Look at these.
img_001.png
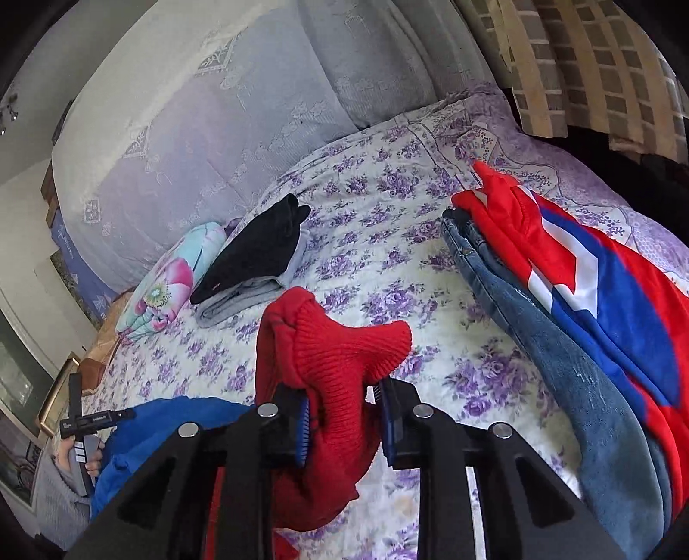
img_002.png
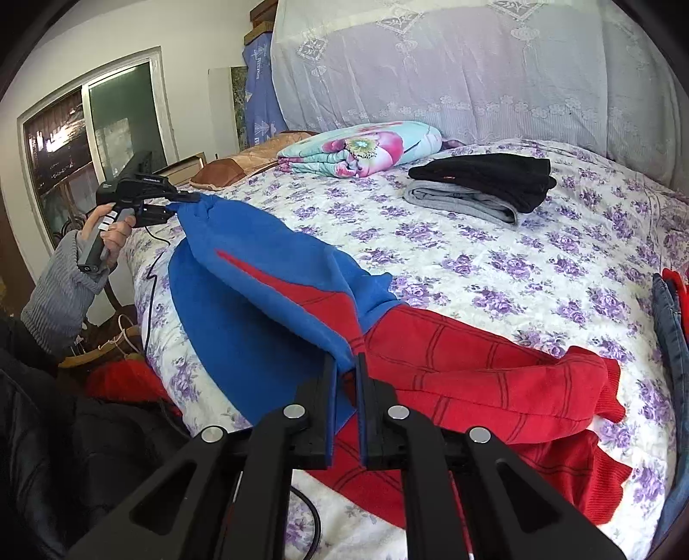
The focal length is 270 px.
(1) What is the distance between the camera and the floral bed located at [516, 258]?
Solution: 32.0cm
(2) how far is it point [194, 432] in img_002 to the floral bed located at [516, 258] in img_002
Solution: 43.9cm
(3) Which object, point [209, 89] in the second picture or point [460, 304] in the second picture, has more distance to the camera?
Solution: Point [209, 89] in the second picture
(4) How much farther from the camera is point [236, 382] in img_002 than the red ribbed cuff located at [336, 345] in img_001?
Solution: 10.3cm
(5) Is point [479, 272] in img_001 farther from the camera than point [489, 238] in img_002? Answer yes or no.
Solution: No
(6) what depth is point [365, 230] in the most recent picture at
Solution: 43.0cm
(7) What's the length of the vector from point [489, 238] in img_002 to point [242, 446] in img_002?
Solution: 41.7cm
